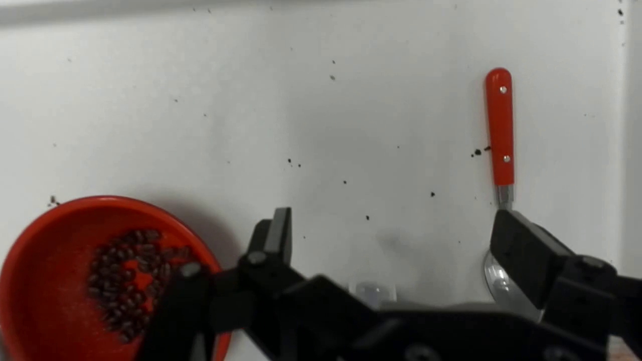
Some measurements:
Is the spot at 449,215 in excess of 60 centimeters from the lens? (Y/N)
N
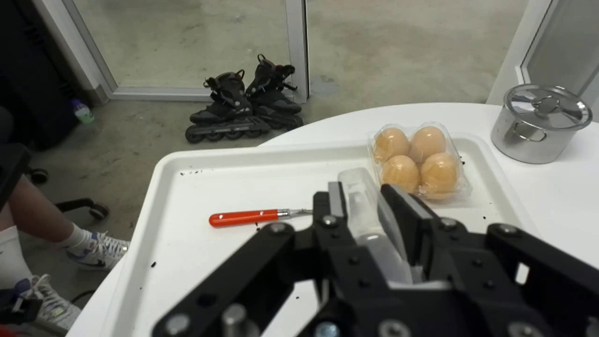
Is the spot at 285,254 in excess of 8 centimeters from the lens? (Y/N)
Y
